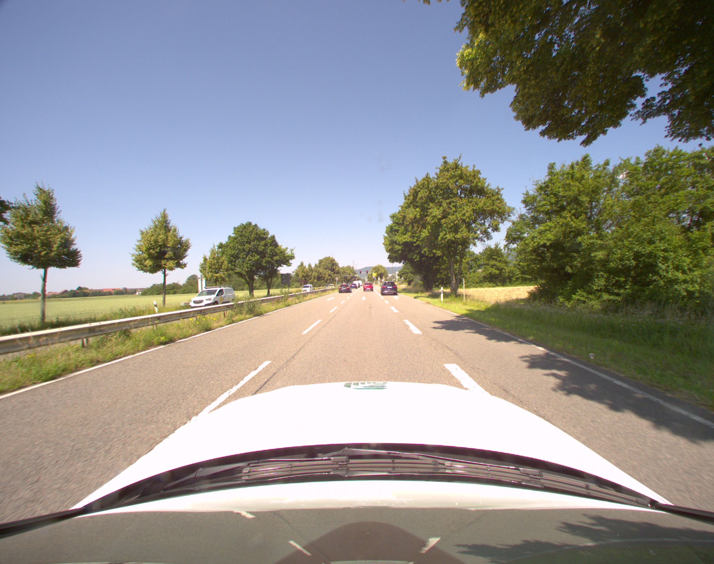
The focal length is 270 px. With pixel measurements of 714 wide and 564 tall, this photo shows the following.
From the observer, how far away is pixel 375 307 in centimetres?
1676

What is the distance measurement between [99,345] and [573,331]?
1234 cm

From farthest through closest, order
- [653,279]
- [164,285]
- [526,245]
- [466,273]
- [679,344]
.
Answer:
[466,273]
[164,285]
[526,245]
[653,279]
[679,344]

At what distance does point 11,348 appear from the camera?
15.6 ft

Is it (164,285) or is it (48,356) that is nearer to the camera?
(48,356)

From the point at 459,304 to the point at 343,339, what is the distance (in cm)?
1190

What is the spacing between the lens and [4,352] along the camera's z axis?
465 cm

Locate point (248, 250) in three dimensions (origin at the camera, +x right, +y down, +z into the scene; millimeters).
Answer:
(-19045, -4998, 45016)

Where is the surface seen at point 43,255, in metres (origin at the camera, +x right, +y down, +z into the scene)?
(-20.01, -1.52, 16.79)

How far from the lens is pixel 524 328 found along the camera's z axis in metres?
7.75

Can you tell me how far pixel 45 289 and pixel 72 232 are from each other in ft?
13.5

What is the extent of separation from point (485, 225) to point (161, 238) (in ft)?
100

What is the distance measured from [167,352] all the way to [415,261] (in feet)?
98.3

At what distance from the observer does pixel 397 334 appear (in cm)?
779

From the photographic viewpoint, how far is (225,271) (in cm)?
3837

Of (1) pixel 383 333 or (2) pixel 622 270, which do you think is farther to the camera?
(2) pixel 622 270

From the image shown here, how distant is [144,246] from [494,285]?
66171 mm

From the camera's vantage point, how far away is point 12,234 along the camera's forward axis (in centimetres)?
1569

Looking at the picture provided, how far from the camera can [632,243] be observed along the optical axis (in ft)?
44.0

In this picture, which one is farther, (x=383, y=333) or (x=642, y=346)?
(x=383, y=333)

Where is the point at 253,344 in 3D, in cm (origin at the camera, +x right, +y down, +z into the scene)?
(-278, 162, 685)

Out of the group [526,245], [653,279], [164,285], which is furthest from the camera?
[164,285]

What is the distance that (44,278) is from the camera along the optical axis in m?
17.9
